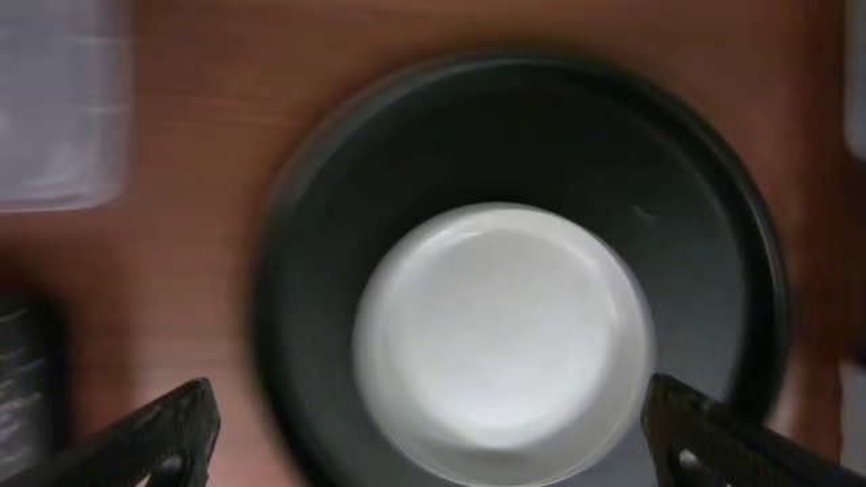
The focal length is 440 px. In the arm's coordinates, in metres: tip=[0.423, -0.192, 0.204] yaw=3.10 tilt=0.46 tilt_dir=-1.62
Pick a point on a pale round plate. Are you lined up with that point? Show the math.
Pale round plate: at (506, 346)
Where the gripper would land: (432, 297)
Error right in the picture ≈ 0.050 m
Error up in the picture ≈ -0.033 m
Picture right, in the arm's axes = (cos(yaw), sin(yaw)) = (cos(3.10), sin(3.10)) = (-0.999, 0.042)
Picture up, in the arm's axes = (-sin(yaw), cos(yaw)) = (-0.042, -0.999)
Move = error right × picture right + error up × picture up = 0.050 × (-0.999, 0.042) + (-0.033) × (-0.042, -0.999) = (-0.049, 0.035) m
Goal = tip + move = (0.423, -0.192) + (-0.049, 0.035) = (0.374, -0.157) m
Distance to move = √((-0.049)² + 0.035²) = 0.060 m
Lined up (within 0.02 m)? 0.060 ≥ 0.02, so no
